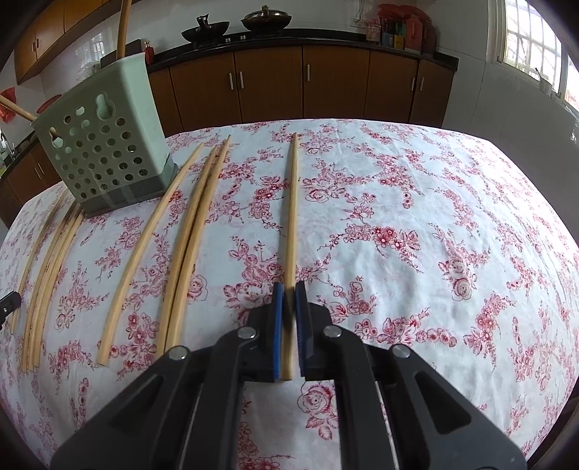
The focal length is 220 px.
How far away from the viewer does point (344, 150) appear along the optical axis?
238 mm

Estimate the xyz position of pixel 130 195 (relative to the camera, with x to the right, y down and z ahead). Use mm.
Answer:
(-162, -42, 184)

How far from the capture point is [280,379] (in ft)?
0.319

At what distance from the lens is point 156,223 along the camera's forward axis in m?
0.170

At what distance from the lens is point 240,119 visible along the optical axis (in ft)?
3.891

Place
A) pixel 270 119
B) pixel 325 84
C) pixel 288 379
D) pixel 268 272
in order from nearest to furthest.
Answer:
pixel 288 379, pixel 268 272, pixel 325 84, pixel 270 119

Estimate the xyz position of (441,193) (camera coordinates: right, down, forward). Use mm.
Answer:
(160, -45, 191)

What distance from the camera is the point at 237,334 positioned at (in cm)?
7.7

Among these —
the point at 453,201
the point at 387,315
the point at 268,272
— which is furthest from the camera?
the point at 453,201

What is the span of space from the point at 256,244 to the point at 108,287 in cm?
12.5

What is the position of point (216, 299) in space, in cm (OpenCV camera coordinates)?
(-4.4, 3.9, 12.7)

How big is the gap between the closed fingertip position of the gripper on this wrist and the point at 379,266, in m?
0.062

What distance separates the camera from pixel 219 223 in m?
0.168

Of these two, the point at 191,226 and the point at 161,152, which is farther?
the point at 161,152

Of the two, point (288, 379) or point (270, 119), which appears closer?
point (288, 379)

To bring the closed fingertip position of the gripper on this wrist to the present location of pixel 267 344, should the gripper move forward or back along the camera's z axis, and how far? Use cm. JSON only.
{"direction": "back", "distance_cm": 5.3}

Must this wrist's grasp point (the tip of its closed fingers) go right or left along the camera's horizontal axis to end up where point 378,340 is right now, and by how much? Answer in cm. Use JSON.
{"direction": "right", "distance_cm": 4.9}

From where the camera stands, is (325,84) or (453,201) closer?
(453,201)

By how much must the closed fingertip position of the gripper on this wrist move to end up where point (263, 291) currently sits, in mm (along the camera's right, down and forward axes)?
(-16, -3, 2)

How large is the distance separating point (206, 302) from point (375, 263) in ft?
0.367

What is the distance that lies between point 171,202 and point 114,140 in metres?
0.085

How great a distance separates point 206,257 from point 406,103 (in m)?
1.636

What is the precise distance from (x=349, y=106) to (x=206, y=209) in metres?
1.379

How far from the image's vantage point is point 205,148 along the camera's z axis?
0.251 m

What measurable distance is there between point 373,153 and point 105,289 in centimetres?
29.9

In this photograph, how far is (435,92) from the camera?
1.084 meters

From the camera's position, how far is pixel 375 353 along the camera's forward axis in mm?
71
